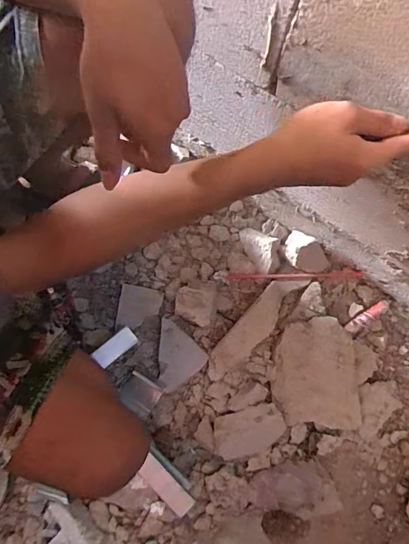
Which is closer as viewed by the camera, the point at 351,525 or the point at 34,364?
the point at 34,364

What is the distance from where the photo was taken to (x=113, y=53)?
10.33 inches

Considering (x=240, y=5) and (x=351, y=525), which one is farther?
(x=351, y=525)

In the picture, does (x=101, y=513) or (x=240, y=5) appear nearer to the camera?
(x=240, y=5)

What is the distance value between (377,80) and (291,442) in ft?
2.01

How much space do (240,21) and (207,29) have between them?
0.05 metres

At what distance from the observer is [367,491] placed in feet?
2.50

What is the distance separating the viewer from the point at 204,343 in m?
0.76

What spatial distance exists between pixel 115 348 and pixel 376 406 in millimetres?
479

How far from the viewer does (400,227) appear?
0.56 metres

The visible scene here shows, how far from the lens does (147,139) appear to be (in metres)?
0.29

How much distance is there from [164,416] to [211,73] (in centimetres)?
57.0

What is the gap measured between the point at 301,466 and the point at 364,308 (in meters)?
0.32

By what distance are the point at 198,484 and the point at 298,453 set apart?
0.19m

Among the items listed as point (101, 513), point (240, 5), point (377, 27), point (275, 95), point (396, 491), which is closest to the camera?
point (377, 27)

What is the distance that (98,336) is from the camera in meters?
0.73

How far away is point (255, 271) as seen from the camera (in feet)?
2.52

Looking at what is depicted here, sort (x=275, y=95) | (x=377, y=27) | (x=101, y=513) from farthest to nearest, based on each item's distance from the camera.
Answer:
(x=101, y=513)
(x=275, y=95)
(x=377, y=27)

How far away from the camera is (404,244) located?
58.9 centimetres

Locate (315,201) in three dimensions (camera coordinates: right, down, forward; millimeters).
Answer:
(176, -112, 638)

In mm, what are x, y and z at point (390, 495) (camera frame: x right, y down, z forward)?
(355, 426, 766)

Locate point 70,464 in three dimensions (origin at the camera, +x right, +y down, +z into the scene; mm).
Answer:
(-134, 193, 402)

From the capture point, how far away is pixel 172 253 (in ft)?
2.56
